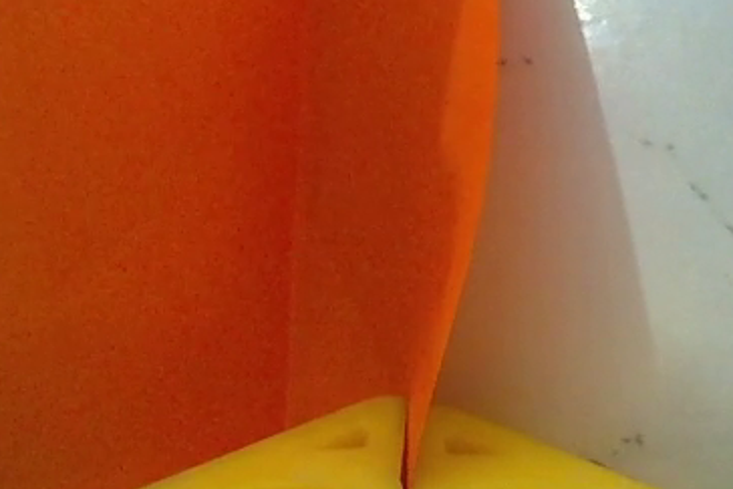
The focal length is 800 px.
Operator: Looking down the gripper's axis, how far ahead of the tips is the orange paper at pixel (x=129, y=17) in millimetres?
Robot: 14 millimeters
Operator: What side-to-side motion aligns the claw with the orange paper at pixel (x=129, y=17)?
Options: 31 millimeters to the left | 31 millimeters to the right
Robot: 31 millimeters to the left
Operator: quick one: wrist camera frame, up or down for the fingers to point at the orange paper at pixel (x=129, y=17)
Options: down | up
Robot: up
